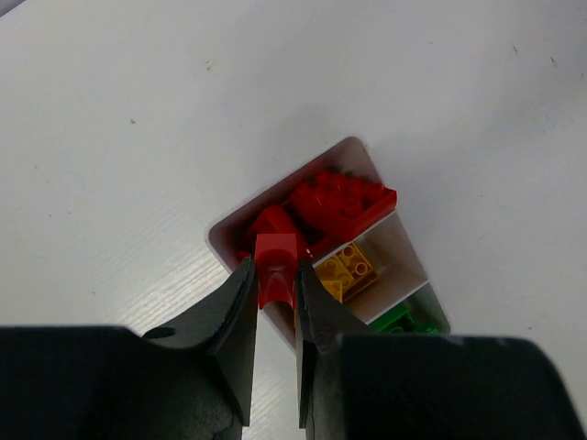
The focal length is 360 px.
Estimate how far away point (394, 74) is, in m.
0.319
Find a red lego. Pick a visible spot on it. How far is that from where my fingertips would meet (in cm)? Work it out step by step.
Where the fingertips would meet: at (277, 265), depth ≈ 14.9 cm
Red lego: at (276, 249), depth ≈ 14.2 cm
Ahead = object depth − fingertip depth = 14.2 − 14.9 = -0.7 cm
Right of the fingertips ≈ 0.0 cm
Down from the fingertips ≈ -0.7 cm
Straight-line distance = √(ahead² + right² + down²) = √((-0.7)² + 0.0² + (-0.7)²) = 1.0 cm
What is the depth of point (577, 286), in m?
0.315
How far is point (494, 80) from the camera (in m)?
0.321
